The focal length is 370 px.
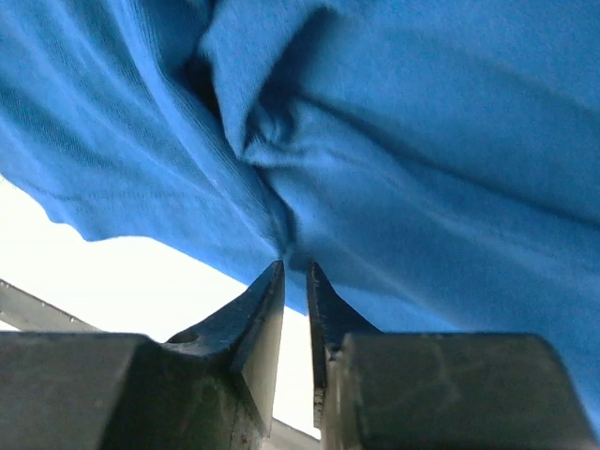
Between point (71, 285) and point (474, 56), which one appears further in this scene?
point (71, 285)

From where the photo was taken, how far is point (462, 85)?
0.279 feet

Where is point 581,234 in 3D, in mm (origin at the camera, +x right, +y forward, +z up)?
(72, 96, -3)

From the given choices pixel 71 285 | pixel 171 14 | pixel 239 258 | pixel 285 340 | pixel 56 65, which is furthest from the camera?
pixel 71 285

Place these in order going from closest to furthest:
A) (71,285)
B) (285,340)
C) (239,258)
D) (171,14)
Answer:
(171,14), (239,258), (285,340), (71,285)

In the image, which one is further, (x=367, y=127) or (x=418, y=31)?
(x=367, y=127)

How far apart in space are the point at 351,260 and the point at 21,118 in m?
0.132

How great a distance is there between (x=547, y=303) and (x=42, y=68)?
180 millimetres

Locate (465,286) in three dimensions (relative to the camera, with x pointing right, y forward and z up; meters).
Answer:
(0.052, 0.122, -0.021)

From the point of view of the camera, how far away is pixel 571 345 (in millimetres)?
122

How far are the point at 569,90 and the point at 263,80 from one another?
0.214ft

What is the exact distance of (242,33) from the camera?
80 millimetres

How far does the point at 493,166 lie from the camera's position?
9.5 cm

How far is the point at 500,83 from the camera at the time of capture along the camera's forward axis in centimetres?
8.2

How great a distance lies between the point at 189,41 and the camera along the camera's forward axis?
8.9 cm

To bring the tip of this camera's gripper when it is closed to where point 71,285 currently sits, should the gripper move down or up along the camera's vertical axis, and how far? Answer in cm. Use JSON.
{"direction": "down", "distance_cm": 3.1}

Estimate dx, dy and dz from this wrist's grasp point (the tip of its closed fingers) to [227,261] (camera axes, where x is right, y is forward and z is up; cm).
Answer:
(-3.0, 1.1, 0.2)

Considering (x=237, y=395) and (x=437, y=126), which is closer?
(x=237, y=395)

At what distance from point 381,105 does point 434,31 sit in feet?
0.082

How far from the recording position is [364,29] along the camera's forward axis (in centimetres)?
8.4

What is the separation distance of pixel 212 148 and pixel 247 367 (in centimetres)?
6.2

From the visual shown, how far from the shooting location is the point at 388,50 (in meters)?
0.086

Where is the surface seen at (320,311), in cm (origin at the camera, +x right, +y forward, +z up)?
(0.3, 9.2, -2.2)

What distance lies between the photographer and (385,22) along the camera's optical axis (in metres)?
0.074

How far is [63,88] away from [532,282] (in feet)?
0.540

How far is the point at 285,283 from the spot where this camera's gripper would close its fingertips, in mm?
11

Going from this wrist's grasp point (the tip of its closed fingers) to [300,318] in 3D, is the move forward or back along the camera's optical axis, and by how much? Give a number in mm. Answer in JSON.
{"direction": "forward", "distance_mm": 43}
